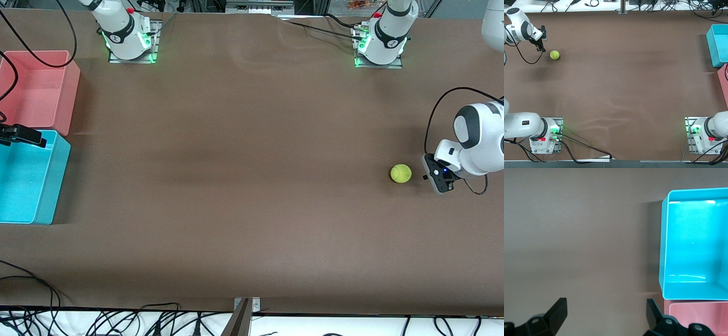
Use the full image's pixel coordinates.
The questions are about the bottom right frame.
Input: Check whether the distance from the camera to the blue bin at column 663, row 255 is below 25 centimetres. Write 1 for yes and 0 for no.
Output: 0
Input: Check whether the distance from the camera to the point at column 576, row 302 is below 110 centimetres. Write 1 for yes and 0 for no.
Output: 1
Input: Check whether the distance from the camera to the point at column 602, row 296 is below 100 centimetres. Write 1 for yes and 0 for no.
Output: 1
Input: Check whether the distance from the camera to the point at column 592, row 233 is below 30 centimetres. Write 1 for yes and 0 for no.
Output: 0
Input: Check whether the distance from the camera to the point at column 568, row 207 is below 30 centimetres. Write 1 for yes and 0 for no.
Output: 0
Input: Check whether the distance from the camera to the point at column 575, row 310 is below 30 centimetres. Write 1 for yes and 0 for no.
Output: 0
